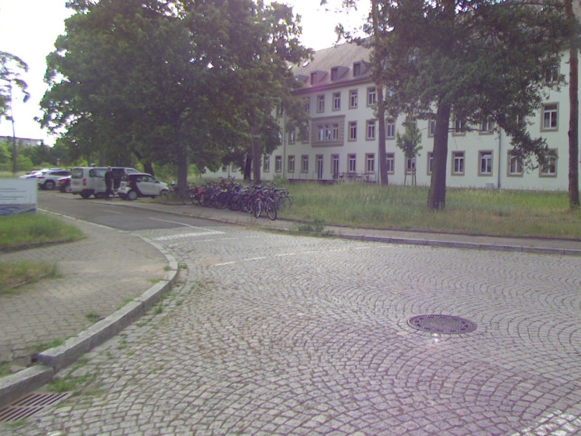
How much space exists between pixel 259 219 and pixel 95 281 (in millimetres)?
11335

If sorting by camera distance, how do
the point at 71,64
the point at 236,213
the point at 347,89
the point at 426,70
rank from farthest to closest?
the point at 347,89, the point at 71,64, the point at 236,213, the point at 426,70

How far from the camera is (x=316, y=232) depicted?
1494cm

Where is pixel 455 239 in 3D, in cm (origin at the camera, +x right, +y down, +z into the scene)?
(405, 52, 1303)

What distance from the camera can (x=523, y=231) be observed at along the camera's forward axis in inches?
553

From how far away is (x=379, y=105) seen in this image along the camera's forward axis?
61.5 ft

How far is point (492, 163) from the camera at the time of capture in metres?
44.8

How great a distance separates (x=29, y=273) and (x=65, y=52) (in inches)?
923

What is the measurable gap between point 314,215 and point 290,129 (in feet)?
139

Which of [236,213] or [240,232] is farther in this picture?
[236,213]

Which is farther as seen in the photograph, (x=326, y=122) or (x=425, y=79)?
(x=326, y=122)

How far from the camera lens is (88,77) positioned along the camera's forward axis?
2474 cm

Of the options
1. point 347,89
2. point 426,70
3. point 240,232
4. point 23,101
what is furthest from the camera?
point 23,101

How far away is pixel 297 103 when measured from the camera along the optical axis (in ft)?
195

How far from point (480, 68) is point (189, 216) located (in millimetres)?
11311

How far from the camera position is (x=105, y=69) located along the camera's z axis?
972 inches

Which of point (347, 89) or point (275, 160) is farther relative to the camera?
point (275, 160)

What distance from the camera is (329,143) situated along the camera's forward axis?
62.8 metres

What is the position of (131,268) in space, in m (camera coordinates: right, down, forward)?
(-2.54, 0.78, 9.21)

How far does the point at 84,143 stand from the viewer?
1863 inches

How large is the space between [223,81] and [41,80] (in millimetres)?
34413

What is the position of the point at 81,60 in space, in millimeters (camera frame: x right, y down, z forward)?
(-8990, -6566, 24203)

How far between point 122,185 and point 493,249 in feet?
83.8
